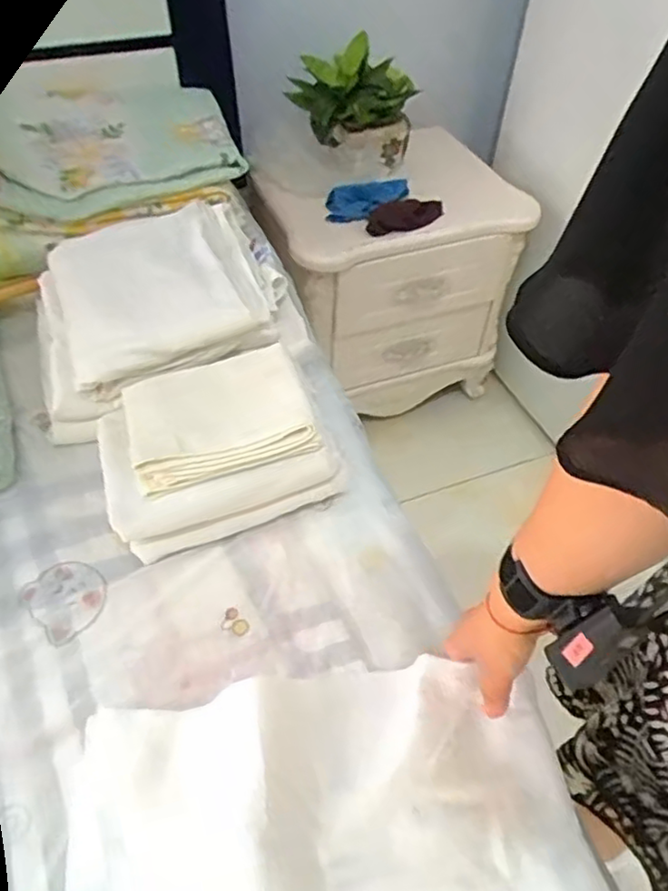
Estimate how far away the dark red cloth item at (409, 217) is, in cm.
111.6
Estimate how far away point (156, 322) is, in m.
0.74
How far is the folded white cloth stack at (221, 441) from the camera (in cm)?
69.9
